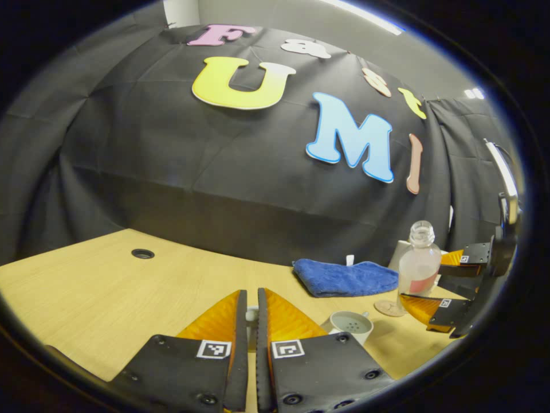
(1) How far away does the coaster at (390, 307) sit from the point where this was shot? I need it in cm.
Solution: Approximately 31.5 cm.
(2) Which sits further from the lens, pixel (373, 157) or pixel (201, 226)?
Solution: Pixel (373, 157).
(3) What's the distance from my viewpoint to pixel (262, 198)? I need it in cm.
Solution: Approximately 53.1 cm.
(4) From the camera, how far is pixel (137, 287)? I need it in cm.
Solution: Approximately 21.1 cm.
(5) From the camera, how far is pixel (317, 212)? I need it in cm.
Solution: Approximately 56.8 cm.
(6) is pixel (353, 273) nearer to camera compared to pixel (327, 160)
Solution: Yes.
